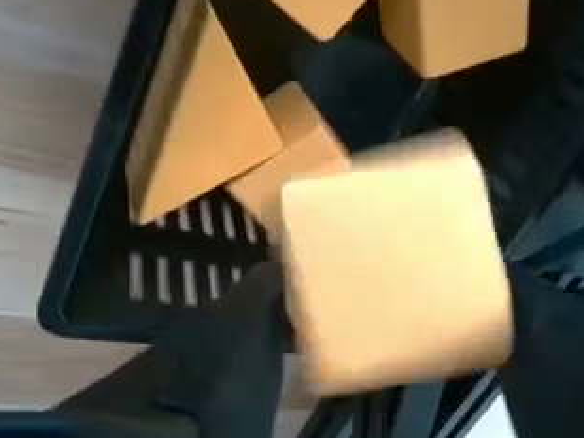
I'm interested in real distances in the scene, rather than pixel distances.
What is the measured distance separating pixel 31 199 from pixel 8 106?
3.0 cm

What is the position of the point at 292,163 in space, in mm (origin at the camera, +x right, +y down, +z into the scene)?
(0, -14, 157)

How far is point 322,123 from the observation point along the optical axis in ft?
0.510

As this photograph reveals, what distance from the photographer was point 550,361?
0.078 metres

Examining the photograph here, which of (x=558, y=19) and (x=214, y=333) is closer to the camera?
(x=214, y=333)

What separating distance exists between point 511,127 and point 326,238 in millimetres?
100

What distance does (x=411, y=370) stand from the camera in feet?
0.294

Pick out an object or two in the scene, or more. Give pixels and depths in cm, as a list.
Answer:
- orange block [392, 265]: 9.0 cm
- black bin [125, 265]: 15.1 cm

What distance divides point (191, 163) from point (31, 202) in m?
0.063

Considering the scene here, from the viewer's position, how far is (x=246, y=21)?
0.532 feet

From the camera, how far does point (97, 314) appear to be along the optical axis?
0.140 m

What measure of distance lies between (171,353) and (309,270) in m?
0.025

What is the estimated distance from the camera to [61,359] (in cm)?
22.4

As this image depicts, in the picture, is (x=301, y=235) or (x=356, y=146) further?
(x=356, y=146)

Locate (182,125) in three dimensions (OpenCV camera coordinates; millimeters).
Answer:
(-25, -21, 141)

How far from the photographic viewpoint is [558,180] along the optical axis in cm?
15.5

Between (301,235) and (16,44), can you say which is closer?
(301,235)

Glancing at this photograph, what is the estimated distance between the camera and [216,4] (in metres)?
0.157
